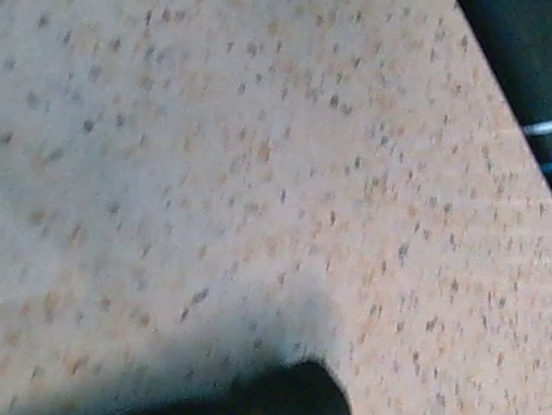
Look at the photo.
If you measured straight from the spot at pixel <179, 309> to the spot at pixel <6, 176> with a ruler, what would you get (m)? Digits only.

0.051

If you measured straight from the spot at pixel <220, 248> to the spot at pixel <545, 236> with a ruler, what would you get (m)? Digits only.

0.142

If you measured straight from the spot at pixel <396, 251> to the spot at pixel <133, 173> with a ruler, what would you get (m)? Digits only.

0.088

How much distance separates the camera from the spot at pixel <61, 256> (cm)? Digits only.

12.9

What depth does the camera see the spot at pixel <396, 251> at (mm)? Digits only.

184

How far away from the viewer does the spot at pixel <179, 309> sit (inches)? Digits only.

5.7

